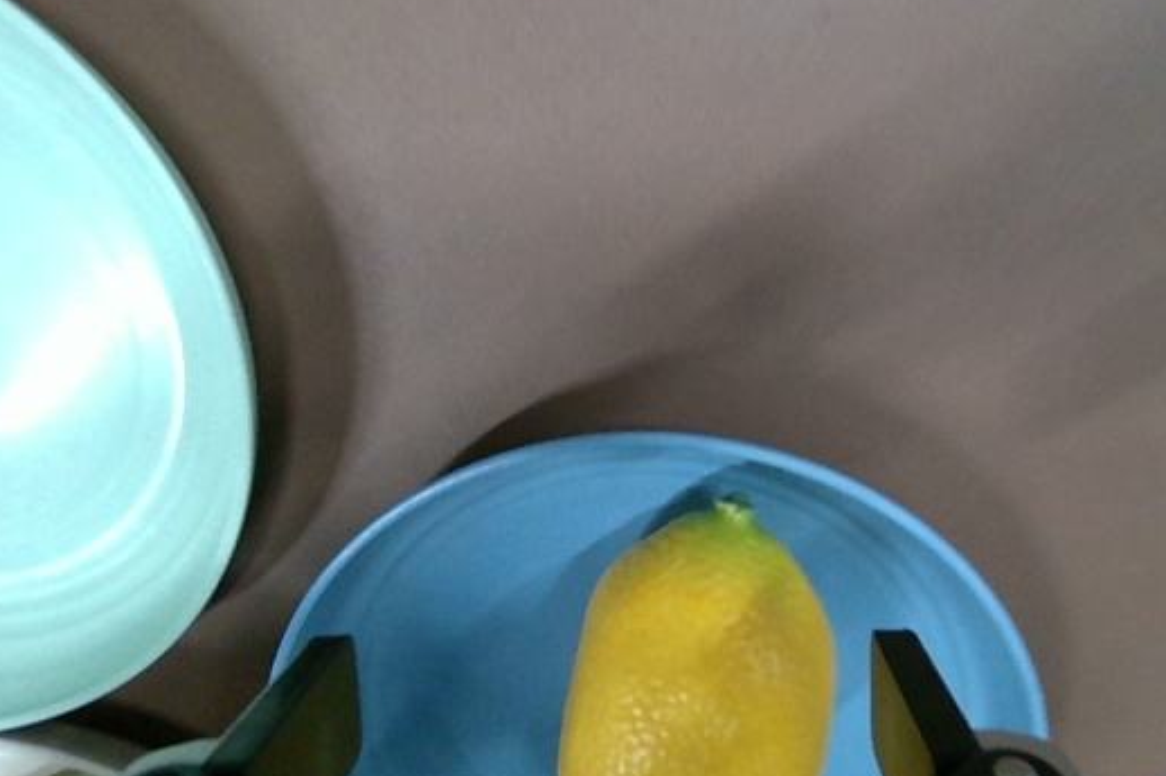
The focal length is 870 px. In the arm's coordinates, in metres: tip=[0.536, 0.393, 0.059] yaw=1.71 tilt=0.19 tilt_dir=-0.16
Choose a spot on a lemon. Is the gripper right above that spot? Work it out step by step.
Lemon: pixel (703, 696)
Where the gripper would land: (640, 503)
Gap right in the image ≈ 0.016 m
Gap up in the image ≈ -0.019 m
Image right, in the arm's axes = (cos(yaw), sin(yaw)) = (cos(1.71), sin(1.71)) = (-0.139, 0.990)
Image up, in the arm's axes = (-sin(yaw), cos(yaw)) = (-0.990, -0.139)
Move = gap right × image right + gap up × image up = 0.016 × (-0.139, 0.990) + (-0.019) × (-0.990, -0.139) = (0.017, 0.018) m
Target = tip + move = (0.536, 0.393) + (0.017, 0.018) = (0.553, 0.411) m
Length of the move = √(0.017² + 0.018²) = 0.025 m
Lined up (within 0.02 m)? 0.025 ≥ 0.02, so no
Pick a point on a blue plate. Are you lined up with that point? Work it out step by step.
Blue plate: pixel (455, 606)
Where the gripper would land: (640, 503)
Gap right in the image ≈ -0.050 m
Gap up in the image ≈ -0.034 m
Image right, in the arm's axes = (cos(yaw), sin(yaw)) = (cos(1.71), sin(1.71)) = (-0.139, 0.990)
Image up, in the arm's axes = (-sin(yaw), cos(yaw)) = (-0.990, -0.139)
Move = gap right × image right + gap up × image up = -0.050 × (-0.139, 0.990) + (-0.034) × (-0.990, -0.139) = (0.041, -0.045) m
Target = tip + move = (0.536, 0.393) + (0.041, -0.045) = (0.577, 0.348) m
Length of the move = √(0.041² + (-0.045)²) = 0.061 m
Lined up (within 0.02 m)? 0.061 ≥ 0.02, so no
